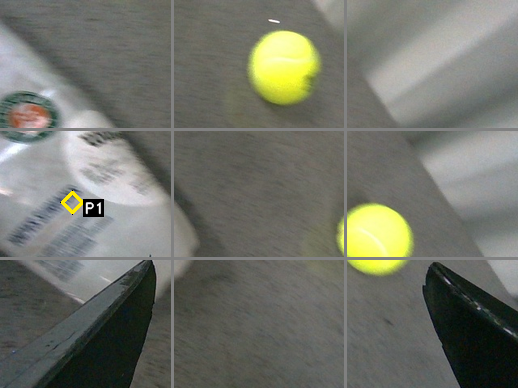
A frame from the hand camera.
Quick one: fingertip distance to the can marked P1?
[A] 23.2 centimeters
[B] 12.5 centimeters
B
